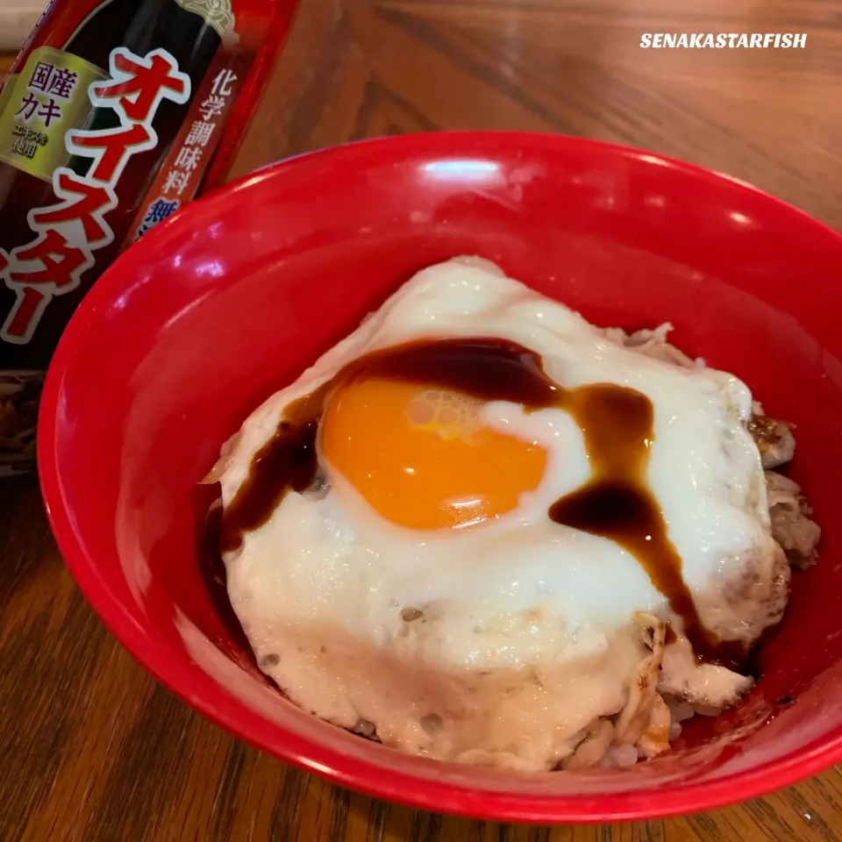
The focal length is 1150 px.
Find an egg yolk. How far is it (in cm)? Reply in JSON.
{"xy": [424, 453], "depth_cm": 20.9}
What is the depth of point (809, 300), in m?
0.223
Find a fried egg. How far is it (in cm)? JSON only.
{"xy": [478, 540], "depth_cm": 20.3}
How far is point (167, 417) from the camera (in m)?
0.220
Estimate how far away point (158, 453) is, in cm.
21.6
